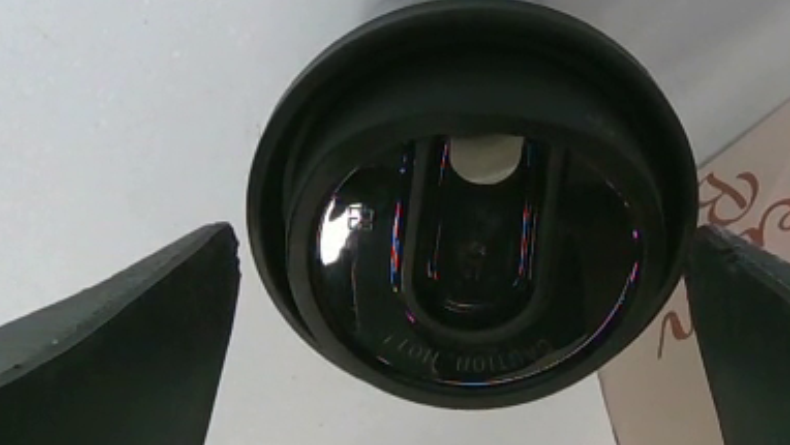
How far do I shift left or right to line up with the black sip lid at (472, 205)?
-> 0.002 meters right
